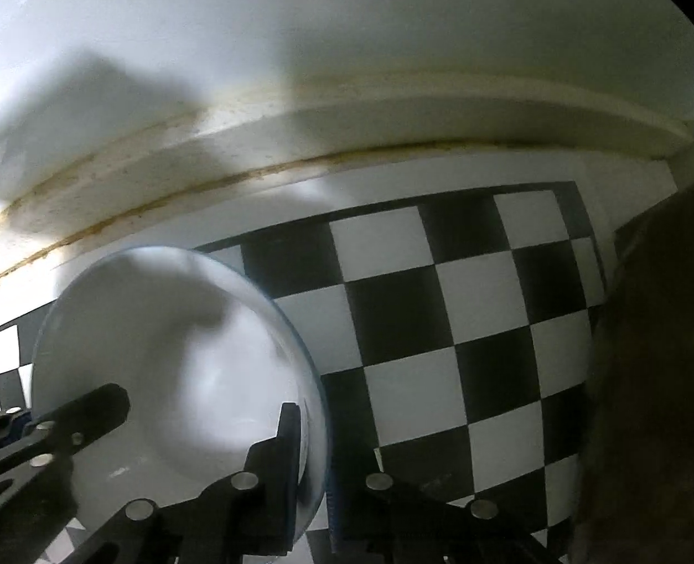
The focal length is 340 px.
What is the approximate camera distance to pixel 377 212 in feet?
0.509

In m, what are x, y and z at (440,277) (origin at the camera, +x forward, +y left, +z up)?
(0.150, -0.042, 0.003)

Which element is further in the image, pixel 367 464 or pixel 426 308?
pixel 426 308

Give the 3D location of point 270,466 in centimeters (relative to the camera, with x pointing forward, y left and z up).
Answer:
(7.7, 1.9, -4.7)

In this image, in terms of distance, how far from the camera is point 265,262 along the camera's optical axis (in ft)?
0.492

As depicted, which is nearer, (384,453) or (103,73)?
(103,73)

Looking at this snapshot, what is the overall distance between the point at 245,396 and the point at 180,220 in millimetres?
90

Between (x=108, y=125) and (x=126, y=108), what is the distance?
1.2 cm

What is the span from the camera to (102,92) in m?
0.080

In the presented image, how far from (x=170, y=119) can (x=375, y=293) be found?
11.2cm

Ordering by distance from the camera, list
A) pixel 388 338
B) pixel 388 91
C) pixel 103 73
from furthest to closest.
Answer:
pixel 388 338 → pixel 388 91 → pixel 103 73

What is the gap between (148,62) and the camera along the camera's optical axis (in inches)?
3.06

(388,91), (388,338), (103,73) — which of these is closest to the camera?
(103,73)

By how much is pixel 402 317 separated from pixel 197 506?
0.366ft

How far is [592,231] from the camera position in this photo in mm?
157

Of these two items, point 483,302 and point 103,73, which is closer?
point 103,73

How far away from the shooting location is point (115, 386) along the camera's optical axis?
12.2cm

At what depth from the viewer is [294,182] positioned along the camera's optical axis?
0.511ft

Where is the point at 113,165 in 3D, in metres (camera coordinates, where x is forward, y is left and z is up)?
(0.111, 0.094, 0.052)

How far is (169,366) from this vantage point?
137mm

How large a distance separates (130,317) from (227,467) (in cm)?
8.0

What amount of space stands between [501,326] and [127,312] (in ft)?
0.539

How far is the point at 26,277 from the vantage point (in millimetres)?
145
